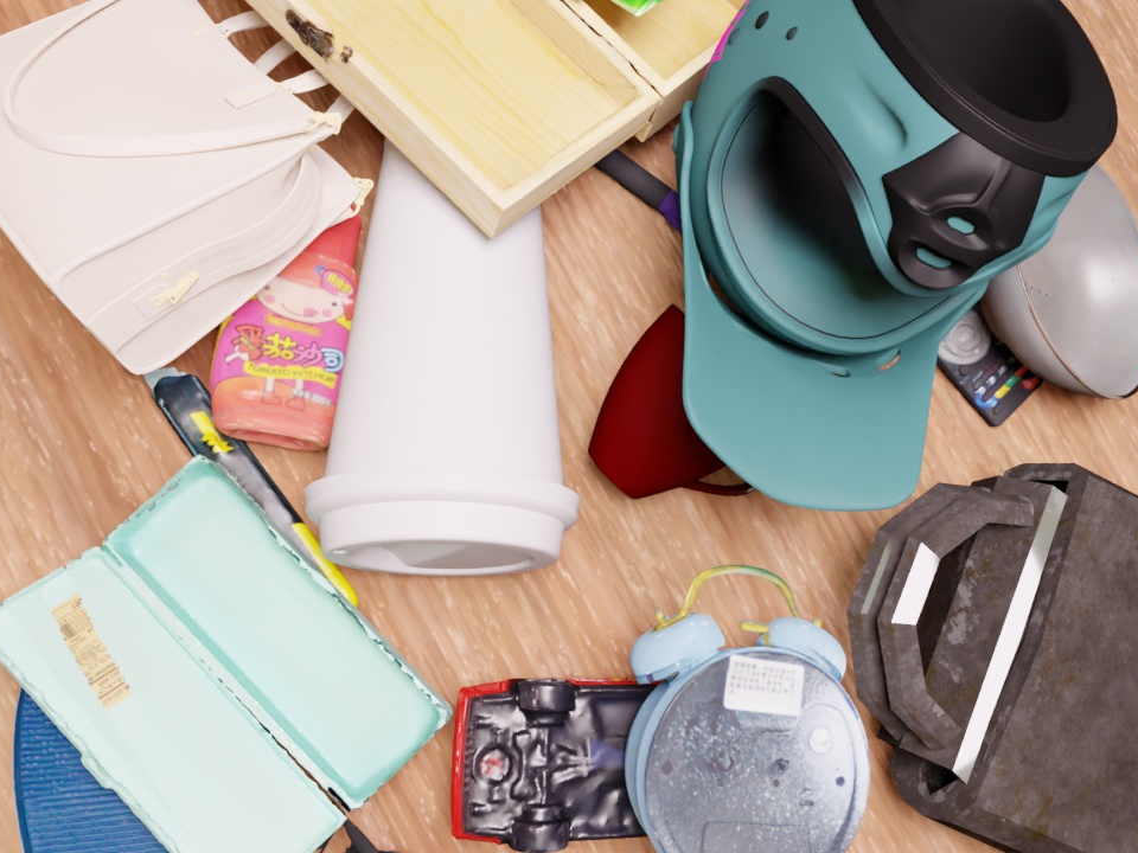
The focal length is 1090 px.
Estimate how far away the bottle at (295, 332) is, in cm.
57.4
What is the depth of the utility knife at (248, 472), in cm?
57.5
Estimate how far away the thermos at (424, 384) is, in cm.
55.6
